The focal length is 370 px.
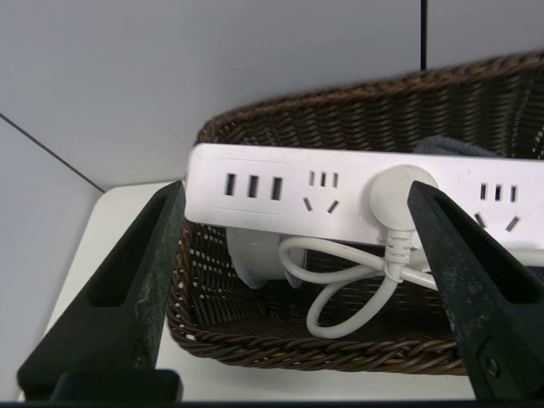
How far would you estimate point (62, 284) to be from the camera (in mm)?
424

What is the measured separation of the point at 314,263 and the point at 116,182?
289mm

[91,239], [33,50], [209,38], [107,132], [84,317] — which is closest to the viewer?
[84,317]

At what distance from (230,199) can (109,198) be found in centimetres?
31.9

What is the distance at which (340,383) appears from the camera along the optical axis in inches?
11.00

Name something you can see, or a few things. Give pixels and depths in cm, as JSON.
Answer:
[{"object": "power strip", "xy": [358, 187], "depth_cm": 19.5}]

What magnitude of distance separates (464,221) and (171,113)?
0.295 meters

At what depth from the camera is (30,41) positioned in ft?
0.925

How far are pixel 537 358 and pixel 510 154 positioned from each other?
0.283 m

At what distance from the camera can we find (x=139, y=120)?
353 mm

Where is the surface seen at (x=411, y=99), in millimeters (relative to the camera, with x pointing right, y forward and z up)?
(103, 271, 77)

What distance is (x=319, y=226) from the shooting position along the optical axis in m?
0.200

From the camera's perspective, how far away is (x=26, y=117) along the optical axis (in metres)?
0.365

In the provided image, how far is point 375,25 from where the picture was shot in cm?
24.1

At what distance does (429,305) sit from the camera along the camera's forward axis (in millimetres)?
282

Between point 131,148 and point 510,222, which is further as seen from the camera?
point 131,148

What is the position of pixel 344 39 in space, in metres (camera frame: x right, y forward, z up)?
(0.050, 0.252, 0.113)

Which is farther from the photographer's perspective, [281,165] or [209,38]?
[209,38]
